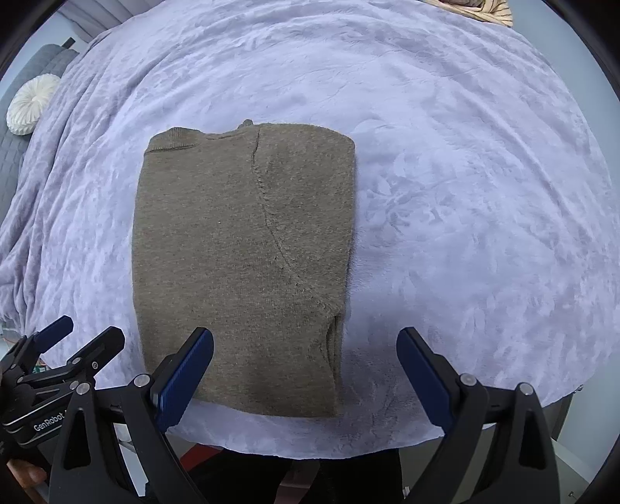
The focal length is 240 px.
| camera range to the spot at pixel [378, 184] | 173 millimetres |
| line length the spot at pixel [378, 184] to the spot at pixel [287, 331] | 128 millimetres |
| depth at the spot at pixel [463, 221] | 156 millimetres |
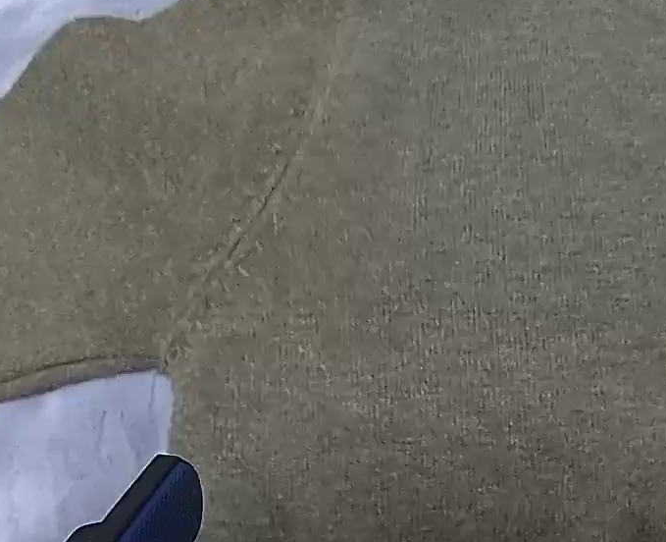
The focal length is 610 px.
| camera range to the spot at pixel [47, 247] | 209 millimetres |
| line length the spot at pixel [47, 247] to the spot at pixel [598, 96] | 196 millimetres |
| depth at the spot at pixel [215, 283] | 176 millimetres |
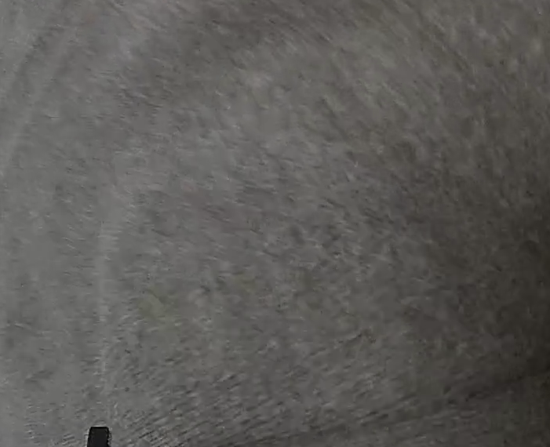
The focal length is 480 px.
| camera range to the spot at pixel [85, 189] | 97 millimetres |
| line length the spot at pixel [85, 189] to the spot at pixel [44, 194] | 18 millimetres |
| depth at the spot at pixel [475, 280] | 52 millimetres |
